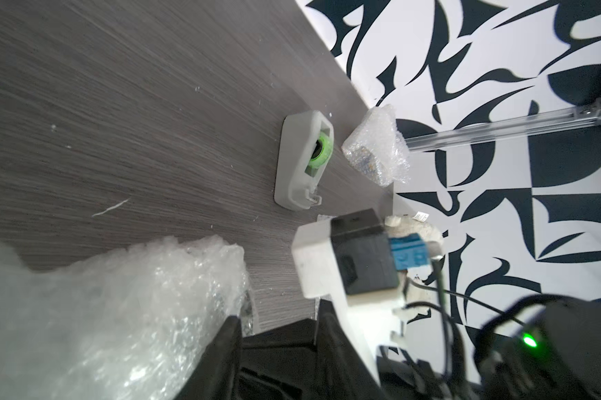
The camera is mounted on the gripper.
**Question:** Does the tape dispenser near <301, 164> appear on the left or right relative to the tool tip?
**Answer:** right

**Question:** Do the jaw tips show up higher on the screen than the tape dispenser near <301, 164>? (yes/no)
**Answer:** no

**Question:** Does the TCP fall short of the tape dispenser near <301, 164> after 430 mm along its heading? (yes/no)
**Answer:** no

